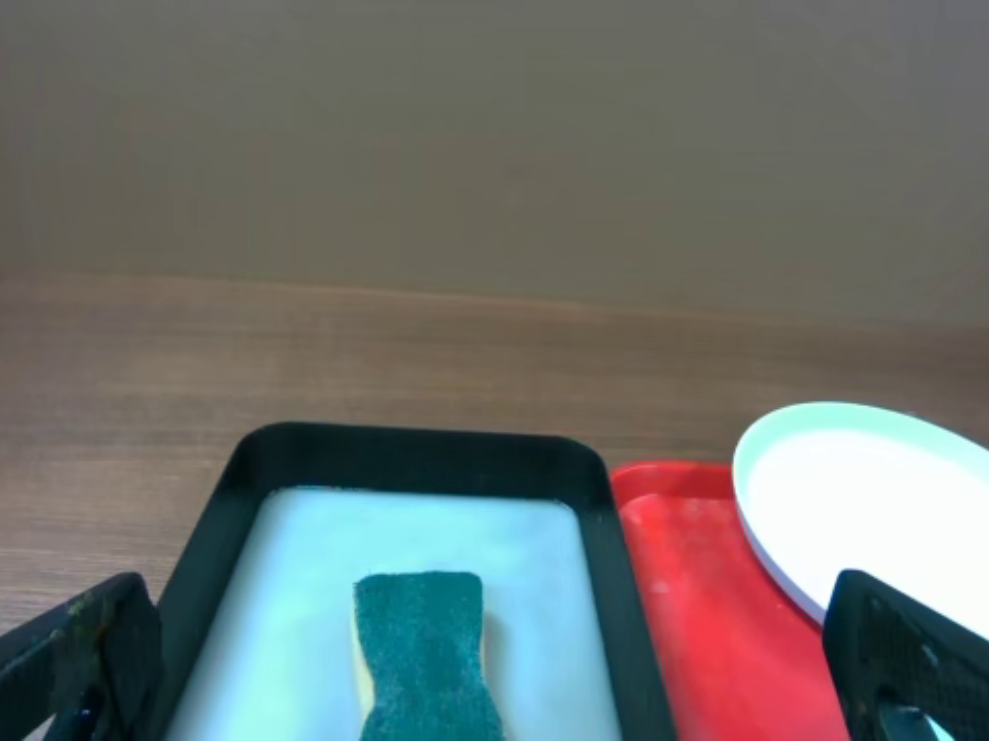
To get the red tray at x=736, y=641 straight ahead of the gripper, up or down in its camera view?
A) up
B) down
Answer: B
How far in front of the tool tip does the green sponge sit along the approach axis, ignoring sideways offset?
A) 8.5 inches
B) 2.8 inches
C) 4.9 inches
Answer: C
So how far away from us is the plate at x=874, y=495 in this picture?
A) 25.7 inches
B) 15.0 inches
Answer: B
Determine the axial distance between the fingertips and the red tray.
A) 2.9 inches
B) 5.7 inches
C) 11.1 inches
Answer: B
distance left right from fingers to the green sponge?
A) 1.2 inches right
B) 1.2 inches left
Answer: B
does the tool need to go right to center on the plate at x=874, y=495
A) No
B) Yes
Answer: B
